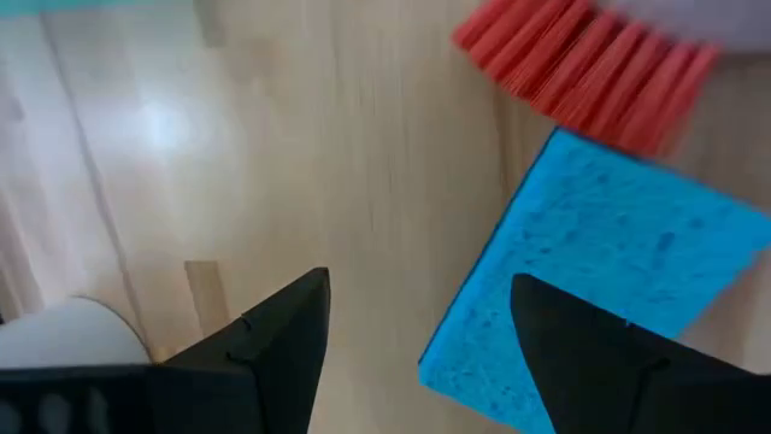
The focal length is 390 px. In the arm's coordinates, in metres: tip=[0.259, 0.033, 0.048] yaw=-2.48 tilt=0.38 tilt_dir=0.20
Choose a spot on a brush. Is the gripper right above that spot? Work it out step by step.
Brush: pixel (578, 66)
Where the gripper would land: (457, 245)
Error right in the picture: about 0.037 m
Error up in the picture: about 0.060 m
Picture right, in the arm's axes = (cos(yaw), sin(yaw)) = (cos(-2.48), sin(-2.48)) = (-0.789, -0.614)
Picture up, in the arm's axes = (-sin(yaw), cos(yaw)) = (0.614, -0.789)
Move = error right * picture right + error up * picture up = 0.037 * (-0.789, -0.614) + 0.060 * (0.614, -0.789) = (0.008, -0.070) m
Goal = tip + move = (0.259, 0.033) + (0.008, -0.070) = (0.267, -0.037) m
Length of the move = sqrt(0.008^2 + (-0.070)^2) = 0.070 m
Lined up (within 0.02 m)? 0.070 >= 0.02, so no
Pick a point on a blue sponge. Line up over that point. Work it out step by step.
Blue sponge: pixel (602, 265)
Where the gripper would land: (457, 245)
Error right in the picture: about 0.049 m
Error up in the picture: about 0.004 m
Picture right, in the arm's axes = (cos(yaw), sin(yaw)) = (cos(-2.48), sin(-2.48)) = (-0.789, -0.614)
Picture up, in the arm's axes = (-sin(yaw), cos(yaw)) = (0.614, -0.789)
Move = error right * picture right + error up * picture up = 0.049 * (-0.789, -0.614) + 0.004 * (0.614, -0.789) = (-0.036, -0.033) m
Goal = tip + move = (0.259, 0.033) + (-0.036, -0.033) = (0.223, 0.000) m
Length of the move = sqrt((-0.036)^2 + (-0.033)^2) = 0.049 m
Already lined up (within 0.02 m)? 0.049 >= 0.02, so no
